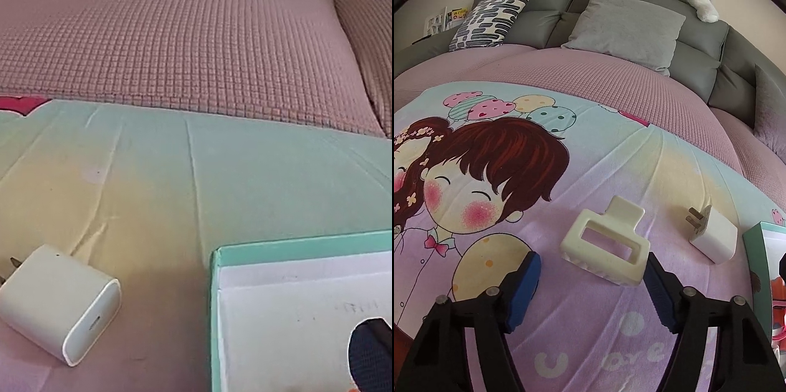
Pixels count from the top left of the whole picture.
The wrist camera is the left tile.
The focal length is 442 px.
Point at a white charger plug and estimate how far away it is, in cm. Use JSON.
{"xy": [57, 304], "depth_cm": 17.8}
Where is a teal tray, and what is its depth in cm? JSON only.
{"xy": [216, 372], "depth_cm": 15.0}
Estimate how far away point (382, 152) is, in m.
0.276
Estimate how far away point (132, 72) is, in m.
0.374
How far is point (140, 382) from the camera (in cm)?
17.6
